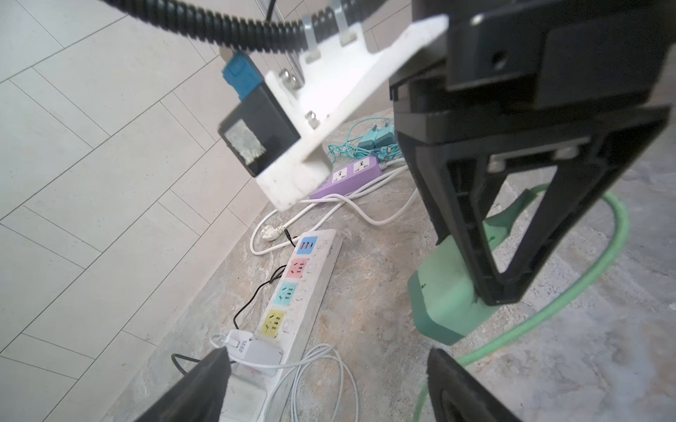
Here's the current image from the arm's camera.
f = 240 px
<question>Report fingertip-to-purple power strip at (353, 176) range.
a) 8.5 inches b) 29.1 inches c) 54.0 inches d) 15.7 inches</question>
<answer>d</answer>
<question>My fingers vs the white power strip at (289, 315): how far apart, left to right?
a) 1.9 inches left b) 1.9 inches right</question>
<answer>a</answer>
<question>Measured only along the gripper's pointing direction, how far away from the fingertips is the white power strip at (289, 315)?
a) 6.9 inches b) 21.0 inches c) 4.0 inches d) 12.0 inches</question>
<answer>a</answer>
